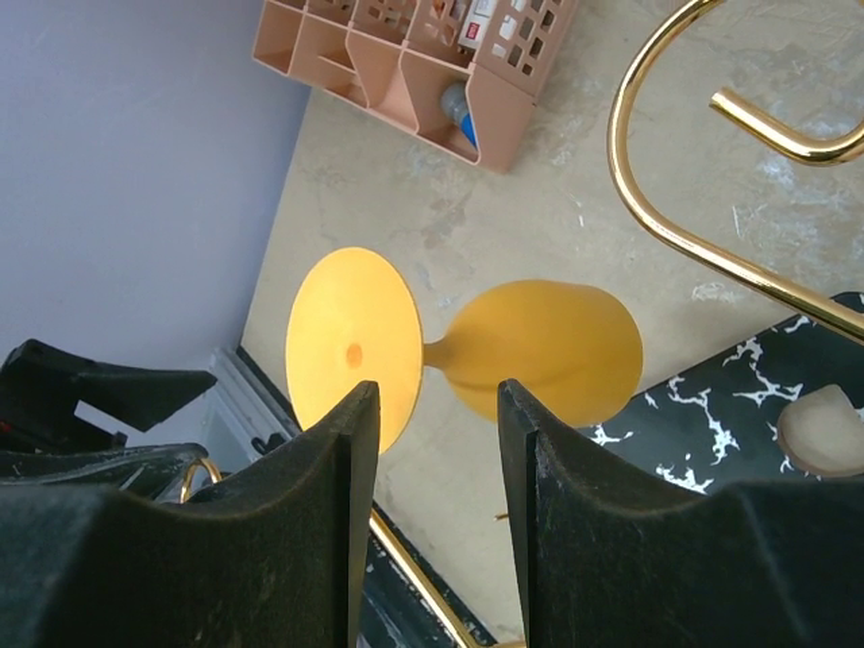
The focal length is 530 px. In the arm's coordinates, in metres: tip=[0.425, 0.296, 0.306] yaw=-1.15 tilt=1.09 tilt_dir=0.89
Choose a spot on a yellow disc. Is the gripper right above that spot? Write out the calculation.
Yellow disc: at (355, 330)
Where the gripper would land: (644, 365)
Gap right in the image ~ -0.046 m
Gap up in the image ~ 0.017 m
Image right, in the arm's axes = (cos(yaw), sin(yaw)) = (cos(-1.15), sin(-1.15)) = (0.408, -0.913)
Image up, in the arm's axes = (-sin(yaw), cos(yaw)) = (0.913, 0.408)
Move = gap right * image right + gap up * image up = -0.046 * (0.408, -0.913) + 0.017 * (0.913, 0.408) = (-0.003, 0.049) m
Target = tip + move = (0.425, 0.296) + (-0.003, 0.049) = (0.422, 0.345) m
Distance to move = sqrt((-0.003)**2 + 0.049**2) = 0.049 m
Lined up (within 0.02 m)? 0.049 >= 0.02, so no
